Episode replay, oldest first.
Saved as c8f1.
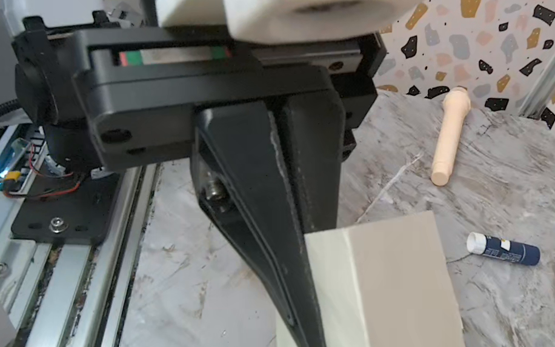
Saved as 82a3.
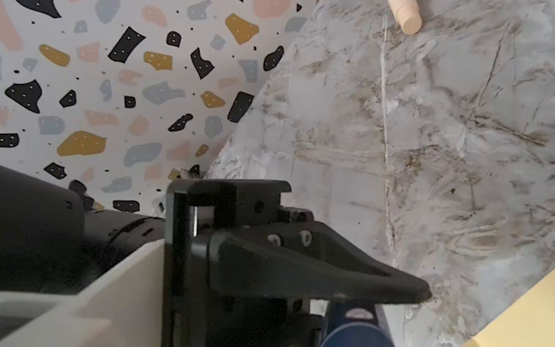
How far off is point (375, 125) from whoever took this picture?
47.8 cm.
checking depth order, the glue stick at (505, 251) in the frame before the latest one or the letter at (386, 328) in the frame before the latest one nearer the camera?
The letter.
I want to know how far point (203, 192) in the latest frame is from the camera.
18.2 cm.
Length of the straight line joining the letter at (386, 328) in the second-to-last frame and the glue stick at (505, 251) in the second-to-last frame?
44.3 cm.
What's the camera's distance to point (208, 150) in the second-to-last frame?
13.2 cm.
